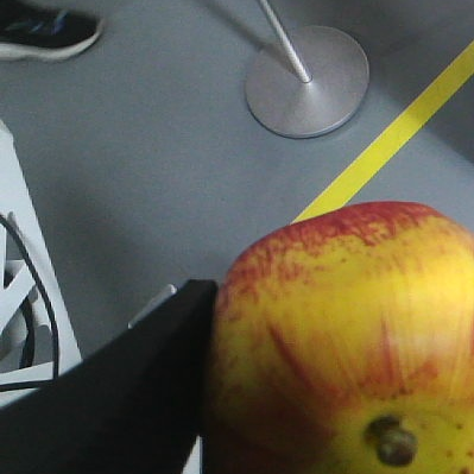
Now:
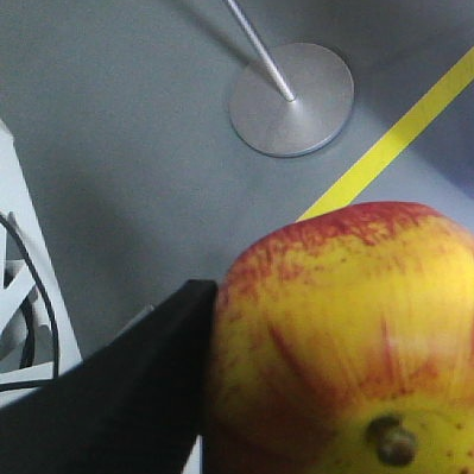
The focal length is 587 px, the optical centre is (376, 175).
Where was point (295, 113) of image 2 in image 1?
[311, 94]
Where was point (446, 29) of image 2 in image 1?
[459, 11]
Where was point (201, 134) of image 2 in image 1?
[217, 117]
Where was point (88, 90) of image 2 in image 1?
[103, 75]
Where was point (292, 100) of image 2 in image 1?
[308, 81]
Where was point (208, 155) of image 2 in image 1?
[225, 137]
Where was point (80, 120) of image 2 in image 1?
[96, 105]
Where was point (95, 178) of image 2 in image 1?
[113, 161]
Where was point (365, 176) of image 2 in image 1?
[382, 155]
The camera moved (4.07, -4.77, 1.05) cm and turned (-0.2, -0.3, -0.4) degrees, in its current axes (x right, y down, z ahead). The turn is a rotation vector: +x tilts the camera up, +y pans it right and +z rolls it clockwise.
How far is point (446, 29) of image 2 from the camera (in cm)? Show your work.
In image 1: (459, 11)
Lens distortion: small
Without the rotation = (459, 11) rotated by (0.2, 0.3, 0.4) degrees = (463, 9)
Shift in y = 9 - 29 = -20 px
Pixels from centre = 9 - 175 = -166 px
Depth = (focal length * move down - pixels from centre * move ahead) / shift = (587 * (-4.77) - (-166) * 1.05) / (-20) = (-2799.99 - (-174.3)) / (-20) = -2625.69 / (-20) = 131.3 cm
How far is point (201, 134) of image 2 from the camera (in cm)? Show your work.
In image 1: (217, 117)
Lens distortion: small
Without the rotation = (217, 117) rotated by (0.2, 0.3, 0.4) degrees = (221, 114)
Shift in x = 221 - 201 = 20 px
Pixels from centre = 221 - 376 = -155 px
Depth = (focal length * move right - pixels from centre * move ahead) / shift = (587 * 4.07 - (-155) * 1.05) / 20 = (2389.09 - (-162.75)) / 20 = 2551.84 / 20 = 127.6 cm
